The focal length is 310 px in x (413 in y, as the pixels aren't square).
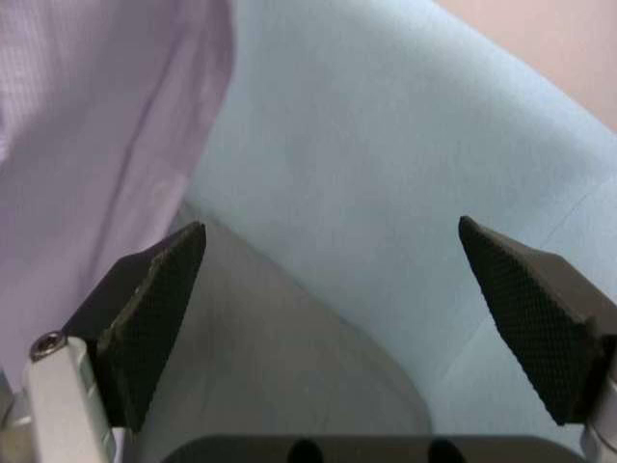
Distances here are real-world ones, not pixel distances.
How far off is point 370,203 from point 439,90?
0.489 ft

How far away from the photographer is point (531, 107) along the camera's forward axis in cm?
39.3

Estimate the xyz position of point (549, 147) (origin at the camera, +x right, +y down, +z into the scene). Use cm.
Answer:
(30.8, -8.2, 39.2)

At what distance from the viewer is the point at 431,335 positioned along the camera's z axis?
49.8 centimetres

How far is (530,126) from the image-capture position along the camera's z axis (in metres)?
0.395

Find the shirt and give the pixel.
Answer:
[87,145]

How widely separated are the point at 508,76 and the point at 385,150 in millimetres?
166

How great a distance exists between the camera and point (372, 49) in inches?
16.95

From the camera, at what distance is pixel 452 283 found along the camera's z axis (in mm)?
464

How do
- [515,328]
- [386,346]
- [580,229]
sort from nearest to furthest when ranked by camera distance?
1. [515,328]
2. [580,229]
3. [386,346]

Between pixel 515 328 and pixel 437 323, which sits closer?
pixel 515 328

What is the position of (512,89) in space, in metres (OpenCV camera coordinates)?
(0.264, -0.137, 0.396)

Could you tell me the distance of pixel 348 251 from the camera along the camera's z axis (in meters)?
0.521

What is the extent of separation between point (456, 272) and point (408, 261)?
6.9 cm

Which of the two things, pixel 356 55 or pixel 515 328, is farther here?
pixel 356 55

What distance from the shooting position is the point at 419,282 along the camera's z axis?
0.486 meters

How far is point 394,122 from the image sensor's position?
1.444 feet

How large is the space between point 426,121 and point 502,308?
368 millimetres
